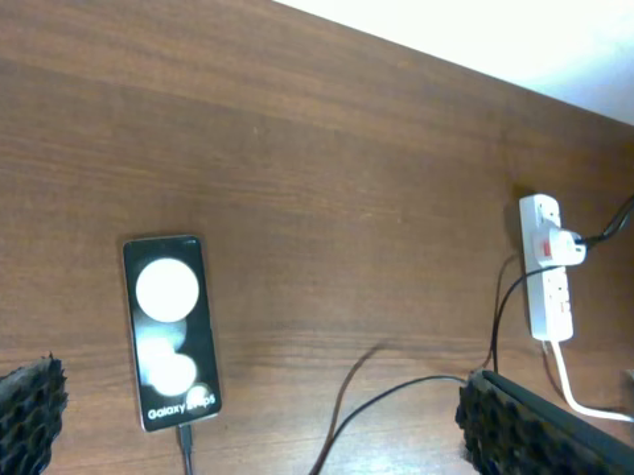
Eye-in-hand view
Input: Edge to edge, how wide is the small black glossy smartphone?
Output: A gripper closing on the small black glossy smartphone needs an opening of about 0.071 metres.
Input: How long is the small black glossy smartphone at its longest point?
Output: The longest measurement of the small black glossy smartphone is around 0.165 metres.
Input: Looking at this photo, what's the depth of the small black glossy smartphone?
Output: The photo places the small black glossy smartphone at a depth of 0.379 metres.
